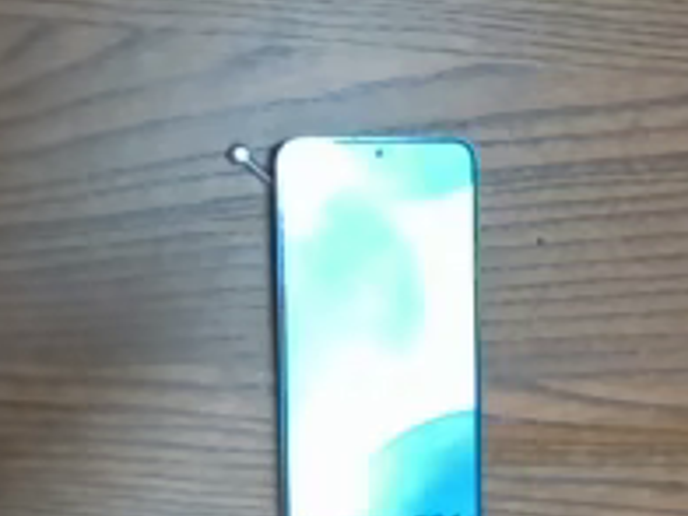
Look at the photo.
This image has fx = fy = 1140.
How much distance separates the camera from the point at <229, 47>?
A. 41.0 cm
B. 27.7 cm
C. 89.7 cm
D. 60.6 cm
A
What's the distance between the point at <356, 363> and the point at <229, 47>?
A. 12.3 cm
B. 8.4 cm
A
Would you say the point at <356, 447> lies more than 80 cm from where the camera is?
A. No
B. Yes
A
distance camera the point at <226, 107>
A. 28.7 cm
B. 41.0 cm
B
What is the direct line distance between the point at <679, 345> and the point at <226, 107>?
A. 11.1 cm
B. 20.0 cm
B
